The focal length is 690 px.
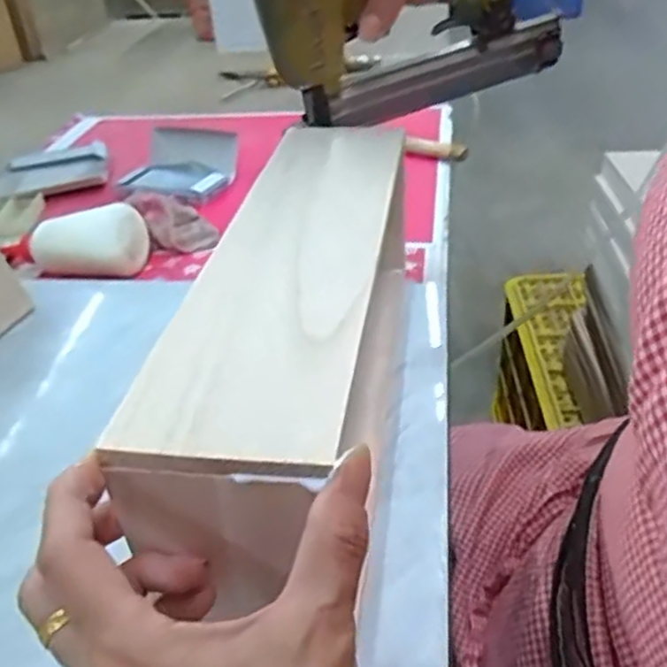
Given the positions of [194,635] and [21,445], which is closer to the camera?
[194,635]

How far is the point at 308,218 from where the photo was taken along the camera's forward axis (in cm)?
40.2

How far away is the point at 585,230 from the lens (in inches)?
88.25

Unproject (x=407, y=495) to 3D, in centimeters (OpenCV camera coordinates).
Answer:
(4.1, 9.0, 38.3)

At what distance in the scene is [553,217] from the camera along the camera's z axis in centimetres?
224.0

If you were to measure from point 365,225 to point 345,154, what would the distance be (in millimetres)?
106

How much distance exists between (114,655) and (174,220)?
52.8cm

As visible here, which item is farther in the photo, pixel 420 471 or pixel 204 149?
pixel 204 149

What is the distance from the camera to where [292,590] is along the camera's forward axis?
0.220m

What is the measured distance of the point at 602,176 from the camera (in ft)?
2.843

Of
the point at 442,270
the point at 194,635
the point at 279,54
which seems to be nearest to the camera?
the point at 194,635

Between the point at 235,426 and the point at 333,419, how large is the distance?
0.036 meters

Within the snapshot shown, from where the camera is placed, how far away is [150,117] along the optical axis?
1031 mm

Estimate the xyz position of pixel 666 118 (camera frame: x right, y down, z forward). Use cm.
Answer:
(116.4, -75.0, 241.3)

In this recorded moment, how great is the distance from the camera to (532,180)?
90.49 inches

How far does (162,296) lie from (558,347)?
0.747 meters

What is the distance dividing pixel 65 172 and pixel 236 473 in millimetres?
778

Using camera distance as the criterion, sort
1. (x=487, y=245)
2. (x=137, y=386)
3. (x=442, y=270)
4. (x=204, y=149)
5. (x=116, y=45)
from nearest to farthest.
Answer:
(x=137, y=386), (x=442, y=270), (x=204, y=149), (x=116, y=45), (x=487, y=245)

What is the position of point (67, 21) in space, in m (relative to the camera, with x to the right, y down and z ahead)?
(-0.579, -0.679, 1.503)

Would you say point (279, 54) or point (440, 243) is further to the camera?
point (440, 243)

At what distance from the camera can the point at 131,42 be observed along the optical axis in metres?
1.463

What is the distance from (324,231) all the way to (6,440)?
24.1cm

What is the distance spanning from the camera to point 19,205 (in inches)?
30.80
